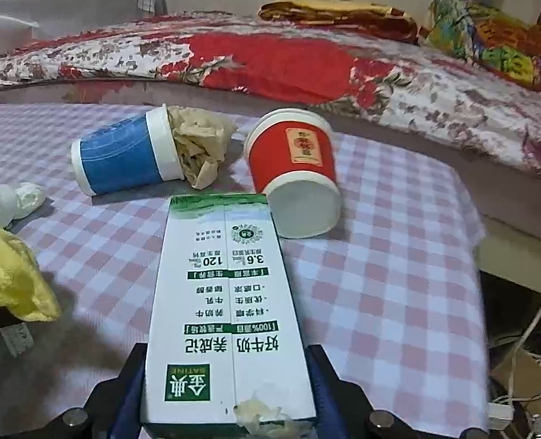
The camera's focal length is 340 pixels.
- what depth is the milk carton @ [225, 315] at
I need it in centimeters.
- 11.2 cm
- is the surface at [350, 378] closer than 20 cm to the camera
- yes
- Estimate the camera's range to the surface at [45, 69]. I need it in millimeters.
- 514 mm
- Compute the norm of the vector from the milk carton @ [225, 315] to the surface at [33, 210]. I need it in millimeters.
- 231 mm
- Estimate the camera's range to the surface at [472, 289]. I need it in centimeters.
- 20.4 cm
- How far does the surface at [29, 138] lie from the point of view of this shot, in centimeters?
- 38.8 cm
